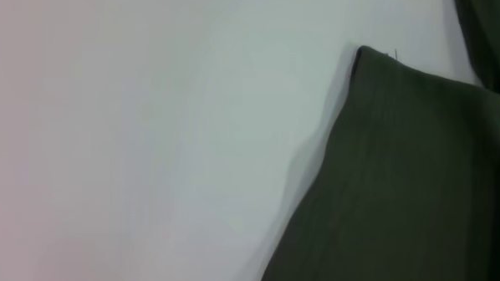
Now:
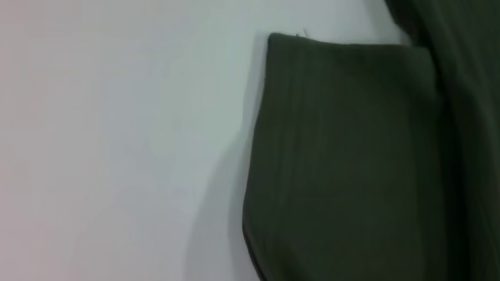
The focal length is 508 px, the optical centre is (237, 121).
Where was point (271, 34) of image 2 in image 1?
[361, 47]
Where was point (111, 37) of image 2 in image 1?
[212, 13]
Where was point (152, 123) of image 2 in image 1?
[236, 103]
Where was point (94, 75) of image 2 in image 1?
[191, 45]
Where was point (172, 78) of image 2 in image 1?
[261, 65]
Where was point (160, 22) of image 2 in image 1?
[258, 10]
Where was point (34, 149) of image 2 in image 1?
[124, 100]
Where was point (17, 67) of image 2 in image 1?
[122, 19]
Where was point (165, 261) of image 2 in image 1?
[227, 237]
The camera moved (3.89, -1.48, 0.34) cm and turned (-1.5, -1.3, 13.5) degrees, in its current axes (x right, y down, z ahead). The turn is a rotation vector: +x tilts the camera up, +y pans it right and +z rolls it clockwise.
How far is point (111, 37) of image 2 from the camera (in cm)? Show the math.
In image 1: (212, 13)
Lens distortion: small
With the camera's turn undone = (212, 13) rotated by (1.5, 1.3, -13.5) degrees = (197, 7)
Shift in x = 197 - 111 = 86 px
Pixels from centre = 197 - 237 = -40 px
Depth = (focal length × move right - pixels from centre × move ahead) / shift = (508 × 3.89 - (-40) × 0.34) / 86 = (1976.12 - (-13.6)) / 86 = 1989.72 / 86 = 23.1 cm
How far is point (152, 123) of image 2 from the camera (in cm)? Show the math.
In image 1: (236, 103)
Lens distortion: small
With the camera's turn undone = (236, 103) rotated by (1.5, 1.3, -13.5) degrees = (242, 89)
Shift in x = 242 - 152 = 90 px
Pixels from centre = 242 - 237 = 5 px
Depth = (focal length × move right - pixels from centre × move ahead) / shift = (508 × 3.89 - 5 × 0.34) / 90 = (1976.12 - 1.7) / 90 = 1974.42 / 90 = 21.9 cm
